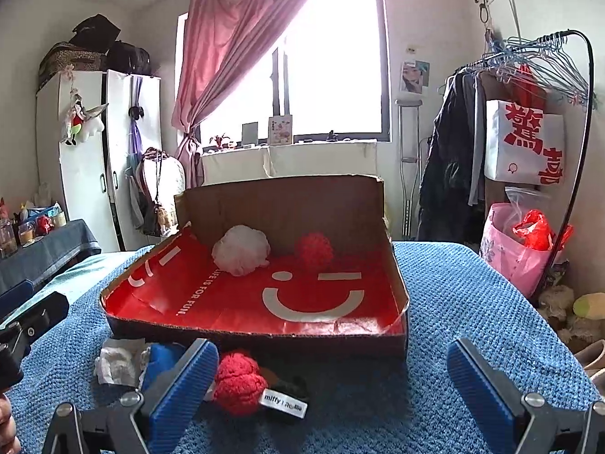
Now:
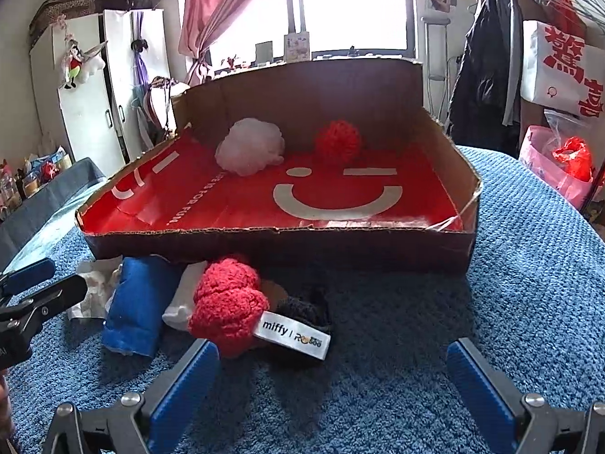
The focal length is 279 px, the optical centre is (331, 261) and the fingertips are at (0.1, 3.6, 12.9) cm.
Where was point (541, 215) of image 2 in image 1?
[480, 303]
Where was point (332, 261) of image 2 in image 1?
[307, 355]
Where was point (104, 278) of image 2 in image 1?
[130, 355]
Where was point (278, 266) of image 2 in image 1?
[269, 356]
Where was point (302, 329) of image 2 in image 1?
[289, 400]
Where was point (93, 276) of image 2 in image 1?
[121, 352]
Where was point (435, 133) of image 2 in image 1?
[388, 248]
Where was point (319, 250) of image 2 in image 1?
[299, 348]
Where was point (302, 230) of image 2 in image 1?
[287, 336]
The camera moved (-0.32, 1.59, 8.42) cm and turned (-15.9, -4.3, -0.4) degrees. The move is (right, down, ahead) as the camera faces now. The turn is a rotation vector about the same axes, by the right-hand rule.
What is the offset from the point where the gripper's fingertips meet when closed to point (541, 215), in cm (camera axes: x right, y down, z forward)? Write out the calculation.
Same point in image 1: (480, 303)
Lens distortion: too large to triangulate
Estimated depth ~ 23.7 cm
Right of the camera ~ 22.8 cm
Down from the camera ~ -5.0 cm
From the fingertips = (right, down, depth) - fingertips = (22.8, -5.0, 23.7) - (0.1, 3.6, 12.9) = (22.7, -8.6, 10.8) cm
Would the fingertips close on that exact spot? no
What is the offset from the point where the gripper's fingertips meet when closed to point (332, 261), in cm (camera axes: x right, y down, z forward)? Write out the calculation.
Same point in image 1: (307, 355)
Lens distortion: too large to triangulate
Estimated depth ~ 18.3 cm
Right of the camera = (x - centre x) * depth / focal length = (332 - 331) * 18.3 / 279 = 0.1 cm
Down from the camera = (y - centre y) * depth / focal length = (261 - 261) * 18.3 / 279 = 0.0 cm
From the fingertips = (right, down, depth) - fingertips = (0.1, 0.0, 18.3) - (0.1, 3.6, 12.9) = (0.0, -3.6, 5.4) cm
Would the fingertips close on that exact spot? no
